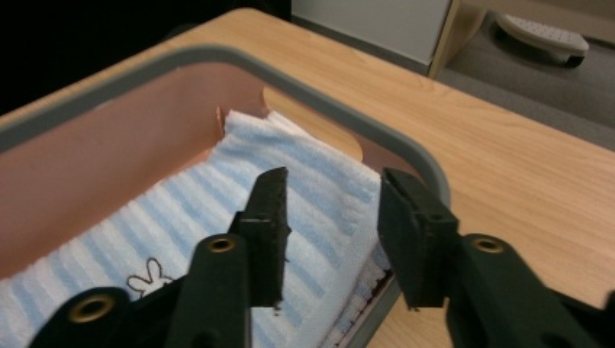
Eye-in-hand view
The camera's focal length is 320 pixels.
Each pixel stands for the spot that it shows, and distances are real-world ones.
the point at [479, 177] → the point at [257, 321] length: 7.9 inches.
Distance (the point at [97, 108], the point at [533, 129]): 13.6 inches.
the point at [125, 142] → the point at [475, 242] length: 8.3 inches.
